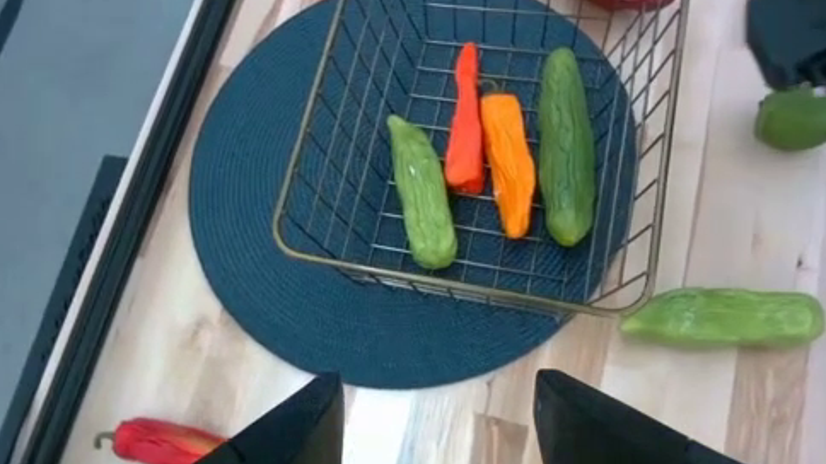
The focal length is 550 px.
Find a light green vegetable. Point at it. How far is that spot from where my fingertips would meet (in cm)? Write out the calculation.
Where the fingertips would meet: pixel (438, 397), depth: about 11.0 cm
Light green vegetable: pixel (692, 318), depth: about 37.1 cm
Ahead = object depth - fingertip depth = 37.1 - 11.0 = 26.1 cm
Right of the fingertips: about 19.5 cm
Down from the fingertips: about -0.8 cm
Distance = sqrt(ahead^2 + right^2 + down^2) = sqrt(26.1^2 + 19.5^2 + (-0.8)^2) = 32.6 cm
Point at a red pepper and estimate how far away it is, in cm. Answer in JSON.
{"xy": [164, 446], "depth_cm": 41.0}
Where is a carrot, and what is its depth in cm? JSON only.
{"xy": [463, 169], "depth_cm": 43.2}
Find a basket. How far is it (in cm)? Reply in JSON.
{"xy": [403, 28], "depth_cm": 51.0}
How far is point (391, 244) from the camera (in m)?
0.456
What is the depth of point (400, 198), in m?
0.434
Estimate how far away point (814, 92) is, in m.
0.400
